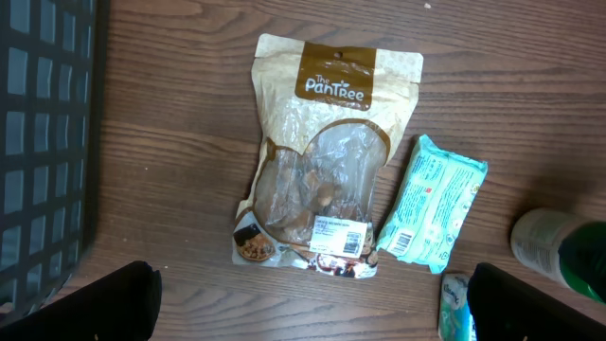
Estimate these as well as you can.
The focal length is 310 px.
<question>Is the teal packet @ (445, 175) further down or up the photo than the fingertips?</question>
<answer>up</answer>
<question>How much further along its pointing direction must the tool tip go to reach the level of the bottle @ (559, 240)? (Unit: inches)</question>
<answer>5.8 in</answer>
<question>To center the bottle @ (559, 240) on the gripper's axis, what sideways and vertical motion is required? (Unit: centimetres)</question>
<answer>22.9 cm to the right, then 10.4 cm down</answer>
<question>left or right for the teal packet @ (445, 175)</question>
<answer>right</answer>
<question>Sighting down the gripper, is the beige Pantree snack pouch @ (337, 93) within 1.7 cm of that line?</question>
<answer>no</answer>
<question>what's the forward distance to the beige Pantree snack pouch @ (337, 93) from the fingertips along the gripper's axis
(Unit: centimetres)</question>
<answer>21.2 cm</answer>
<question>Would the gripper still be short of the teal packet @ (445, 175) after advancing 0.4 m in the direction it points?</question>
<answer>no</answer>
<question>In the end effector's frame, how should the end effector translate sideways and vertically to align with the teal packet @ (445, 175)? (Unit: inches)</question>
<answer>5.3 in to the right, then 2.4 in down</answer>
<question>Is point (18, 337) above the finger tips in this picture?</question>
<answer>no</answer>
